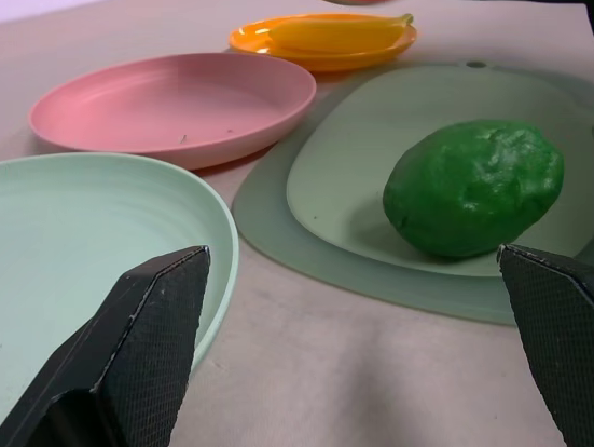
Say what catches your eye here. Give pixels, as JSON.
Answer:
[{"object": "banana", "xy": [333, 34]}]

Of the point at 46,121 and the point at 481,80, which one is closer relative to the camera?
the point at 46,121

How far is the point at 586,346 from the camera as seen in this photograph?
0.07 m

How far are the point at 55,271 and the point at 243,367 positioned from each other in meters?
0.10

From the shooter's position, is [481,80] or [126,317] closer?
[126,317]

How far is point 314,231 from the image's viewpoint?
0.20 meters

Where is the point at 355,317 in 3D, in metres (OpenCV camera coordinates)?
(0.022, 0.036, 0.159)

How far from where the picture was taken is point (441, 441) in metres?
0.12

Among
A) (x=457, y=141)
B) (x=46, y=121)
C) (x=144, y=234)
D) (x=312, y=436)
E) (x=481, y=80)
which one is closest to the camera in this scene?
(x=312, y=436)

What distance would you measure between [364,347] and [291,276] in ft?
0.15

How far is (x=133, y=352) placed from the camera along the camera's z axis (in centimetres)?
6.5

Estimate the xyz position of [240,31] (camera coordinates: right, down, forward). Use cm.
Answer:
(-5.9, -20.4, 45.2)

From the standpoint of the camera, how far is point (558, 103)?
0.31 meters

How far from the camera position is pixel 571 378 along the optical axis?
0.07m

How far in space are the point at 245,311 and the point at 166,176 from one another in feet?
0.30

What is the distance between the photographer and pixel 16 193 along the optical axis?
0.757 ft

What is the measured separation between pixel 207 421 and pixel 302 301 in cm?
5.6

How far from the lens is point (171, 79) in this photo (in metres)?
0.38
